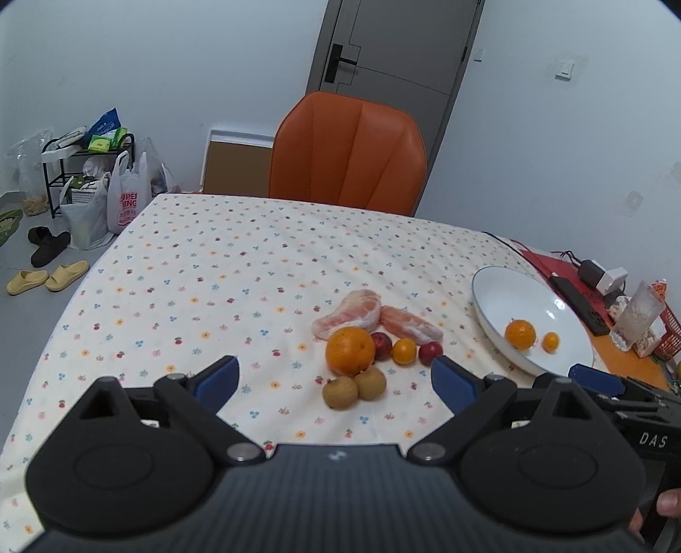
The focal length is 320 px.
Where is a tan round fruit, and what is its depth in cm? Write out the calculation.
Position in the image: (370, 383)
Opposite edges: (358, 392), (384, 375)
Size in the image = √((384 − 358)² + (392 − 375)²) = 31 px
True size ≈ 2.5 cm
Distance = focal length × true size ÷ size in the image = 320 × 2.5 ÷ 31 = 25.8 cm
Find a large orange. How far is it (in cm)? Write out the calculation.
Position in the image: (351, 350)
Opposite edges: (326, 347), (374, 355)
Size in the image = √((374 − 326)² + (355 − 347)²) = 49 px
True size ≈ 4.1 cm
Distance = focal length × true size ÷ size in the image = 320 × 4.1 ÷ 49 = 26.8 cm
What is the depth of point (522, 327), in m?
0.320
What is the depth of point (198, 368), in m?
0.238
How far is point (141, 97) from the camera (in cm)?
134.2
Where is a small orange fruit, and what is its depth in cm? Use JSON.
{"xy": [521, 334], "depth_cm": 31.8}
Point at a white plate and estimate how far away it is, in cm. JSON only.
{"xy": [505, 294], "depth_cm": 41.5}
